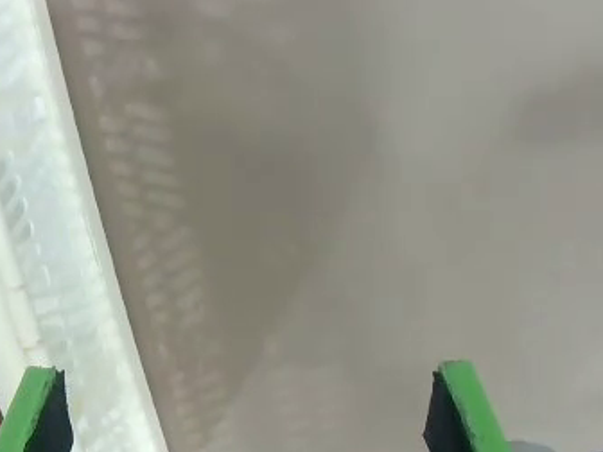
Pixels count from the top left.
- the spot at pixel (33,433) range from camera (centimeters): 10.5
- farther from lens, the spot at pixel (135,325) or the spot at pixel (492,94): spot at pixel (135,325)
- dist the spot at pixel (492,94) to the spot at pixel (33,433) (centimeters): 23.7
